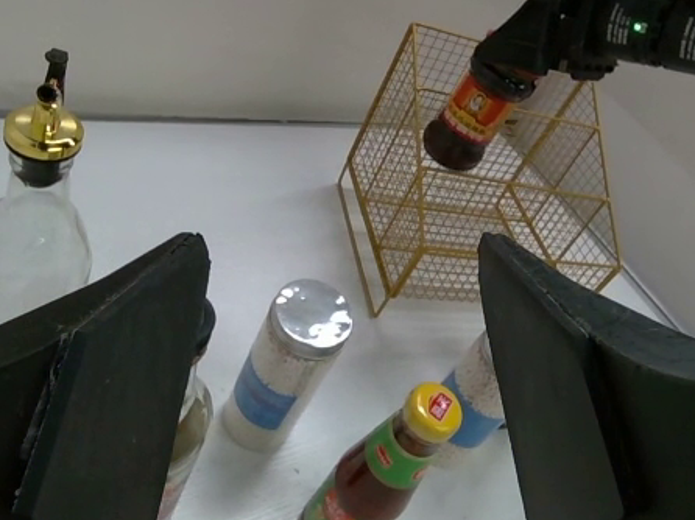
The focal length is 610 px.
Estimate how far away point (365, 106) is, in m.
0.929
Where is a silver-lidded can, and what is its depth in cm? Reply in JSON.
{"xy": [307, 326], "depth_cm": 40.9}
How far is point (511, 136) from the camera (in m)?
1.112
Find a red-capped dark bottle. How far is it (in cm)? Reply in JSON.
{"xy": [488, 92], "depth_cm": 55.5}
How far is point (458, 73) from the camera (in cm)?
96.6
